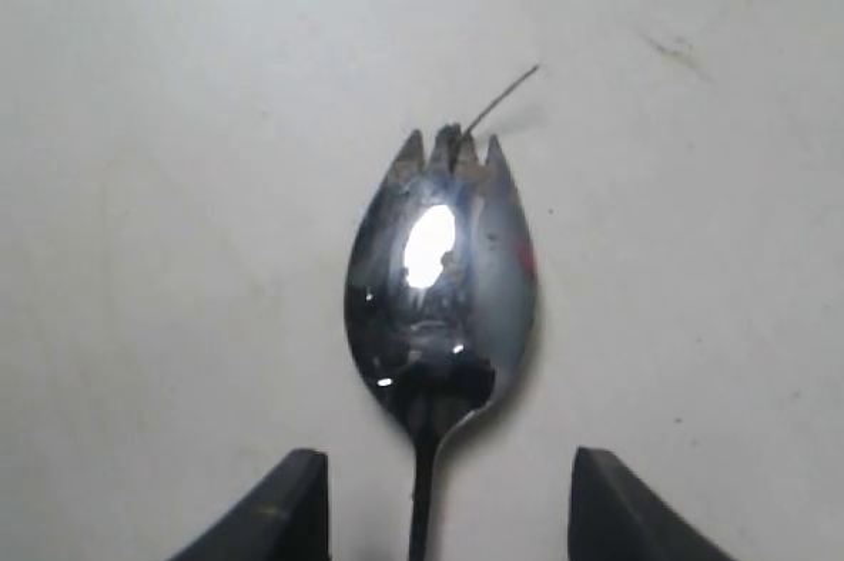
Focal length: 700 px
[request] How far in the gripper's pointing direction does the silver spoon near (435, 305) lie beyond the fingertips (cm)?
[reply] The remaining forward travel before the fingers are even with the silver spoon near (435, 305) is 2.8 cm.
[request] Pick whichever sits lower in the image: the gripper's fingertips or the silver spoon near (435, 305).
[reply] In the image, the gripper's fingertips appear lower than the silver spoon near (435, 305).
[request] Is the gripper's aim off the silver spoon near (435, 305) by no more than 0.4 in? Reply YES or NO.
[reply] NO
